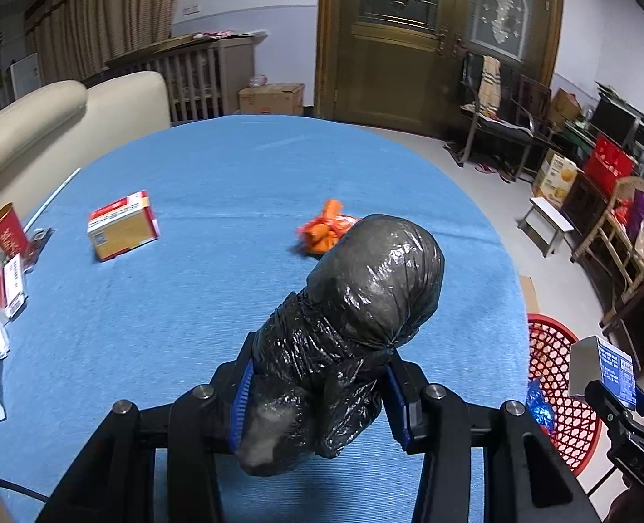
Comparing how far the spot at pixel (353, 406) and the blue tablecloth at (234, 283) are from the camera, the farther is the blue tablecloth at (234, 283).
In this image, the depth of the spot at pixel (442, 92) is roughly 202.7 centimetres.
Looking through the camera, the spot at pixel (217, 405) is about 6.8 centimetres away.
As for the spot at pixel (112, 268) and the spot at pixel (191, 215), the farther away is the spot at pixel (191, 215).
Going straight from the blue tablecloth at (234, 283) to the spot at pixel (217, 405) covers 19.2 centimetres.
